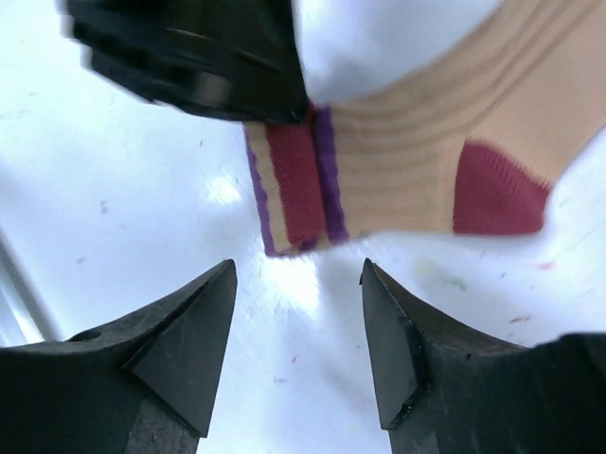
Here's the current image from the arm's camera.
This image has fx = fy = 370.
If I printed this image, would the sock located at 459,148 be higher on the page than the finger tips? yes
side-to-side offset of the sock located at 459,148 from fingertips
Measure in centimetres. 7.6 to the right
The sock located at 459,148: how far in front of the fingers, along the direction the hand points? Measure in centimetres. 6.1
